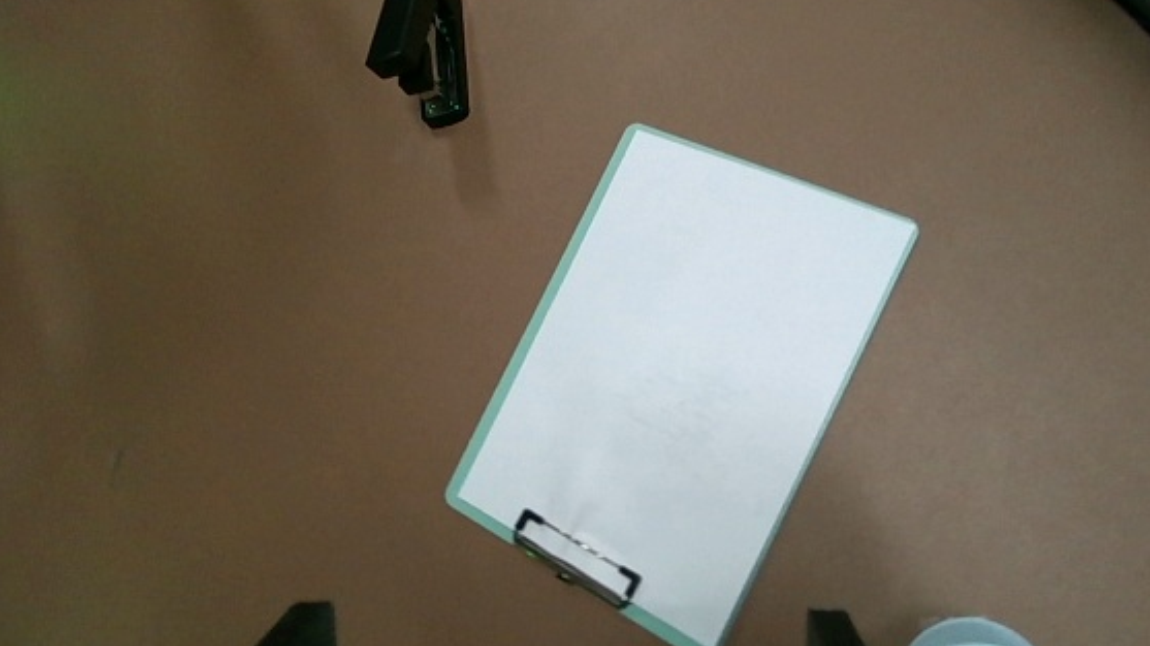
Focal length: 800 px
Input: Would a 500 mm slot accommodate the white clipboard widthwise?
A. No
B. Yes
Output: B
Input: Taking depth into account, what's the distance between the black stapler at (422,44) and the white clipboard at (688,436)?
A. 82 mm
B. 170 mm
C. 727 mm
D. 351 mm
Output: D
